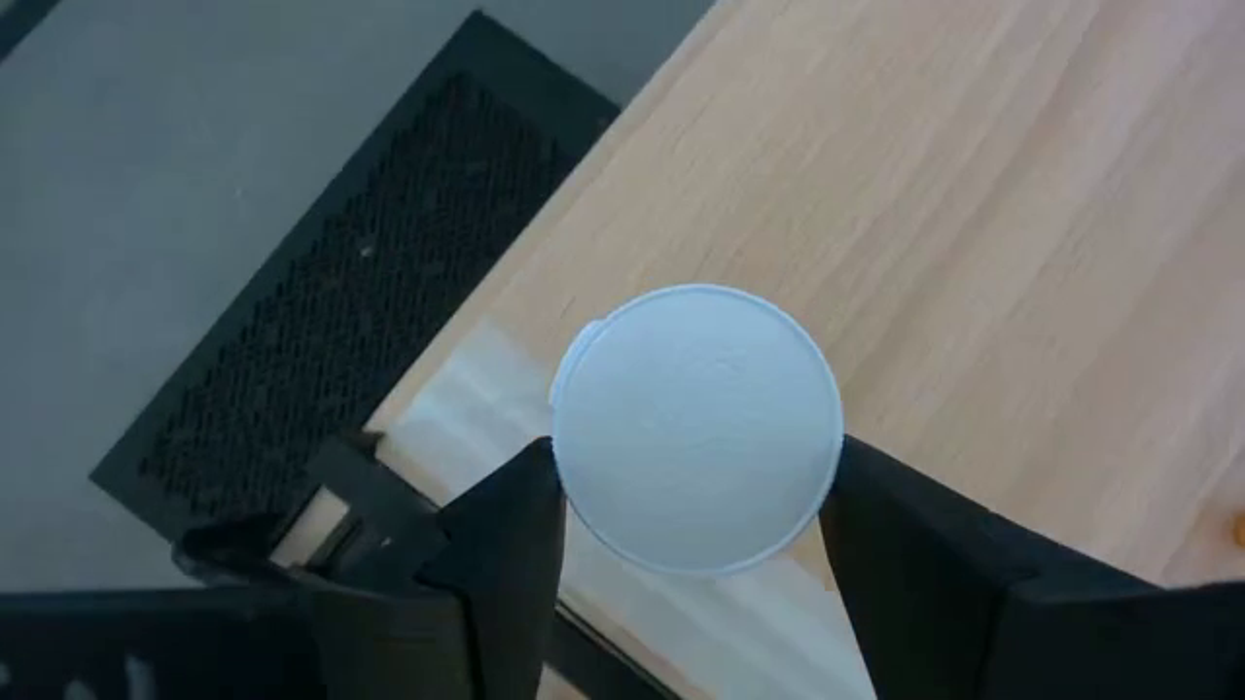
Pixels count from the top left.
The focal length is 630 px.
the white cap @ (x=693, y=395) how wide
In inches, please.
1.7 in.
